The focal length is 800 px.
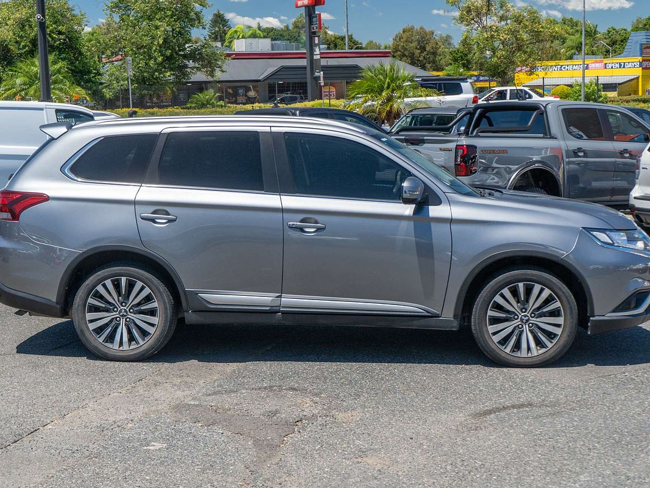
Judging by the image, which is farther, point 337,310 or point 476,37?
point 476,37

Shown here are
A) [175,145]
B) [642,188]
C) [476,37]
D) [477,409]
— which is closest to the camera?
[477,409]

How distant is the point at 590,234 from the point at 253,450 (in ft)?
9.49

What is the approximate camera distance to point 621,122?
483 inches

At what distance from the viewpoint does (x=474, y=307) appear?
19.0 ft

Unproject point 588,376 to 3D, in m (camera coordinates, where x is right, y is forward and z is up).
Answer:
(1.86, 5.65, -0.93)

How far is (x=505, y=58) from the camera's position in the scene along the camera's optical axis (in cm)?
4219

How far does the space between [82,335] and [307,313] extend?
171 centimetres

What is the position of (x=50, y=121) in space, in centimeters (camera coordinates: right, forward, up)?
(-408, 1189, 182)

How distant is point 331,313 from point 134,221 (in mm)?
1607

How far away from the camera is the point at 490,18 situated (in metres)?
42.0

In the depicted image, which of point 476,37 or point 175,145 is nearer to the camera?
point 175,145

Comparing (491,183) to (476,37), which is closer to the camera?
(491,183)

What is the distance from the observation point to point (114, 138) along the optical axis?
20.2 feet

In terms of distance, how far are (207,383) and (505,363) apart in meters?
2.15

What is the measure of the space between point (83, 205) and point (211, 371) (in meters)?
1.57

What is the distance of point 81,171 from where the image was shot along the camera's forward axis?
6.13m

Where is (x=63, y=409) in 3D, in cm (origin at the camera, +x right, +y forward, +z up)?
(-168, 512, -106)

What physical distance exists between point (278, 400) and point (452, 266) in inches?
61.8

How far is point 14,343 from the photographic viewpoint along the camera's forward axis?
673cm

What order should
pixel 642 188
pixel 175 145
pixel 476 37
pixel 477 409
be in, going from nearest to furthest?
pixel 477 409
pixel 175 145
pixel 642 188
pixel 476 37

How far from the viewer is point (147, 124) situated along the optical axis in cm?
615

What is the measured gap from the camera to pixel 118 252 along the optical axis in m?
6.01
